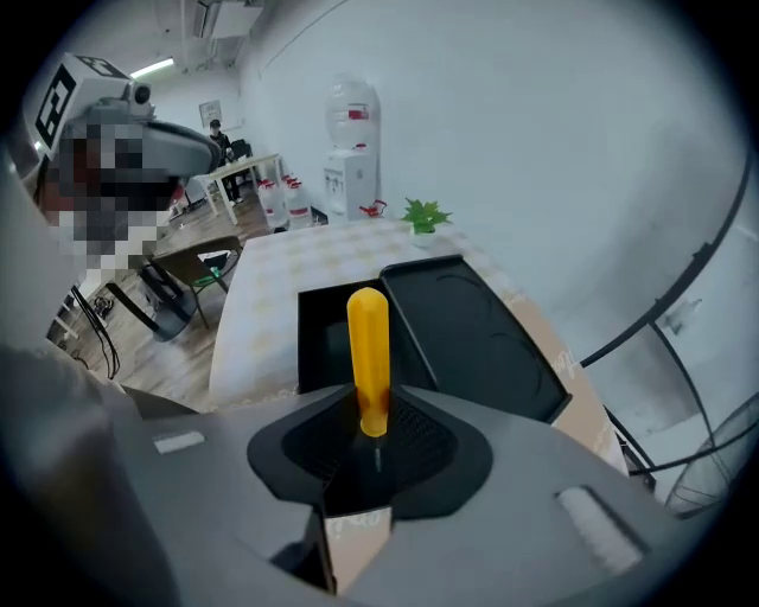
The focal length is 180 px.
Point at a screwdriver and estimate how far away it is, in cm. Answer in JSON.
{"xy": [369, 355], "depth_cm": 9.7}
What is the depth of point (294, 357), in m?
0.222
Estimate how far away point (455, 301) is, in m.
0.213
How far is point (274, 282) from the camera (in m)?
0.309
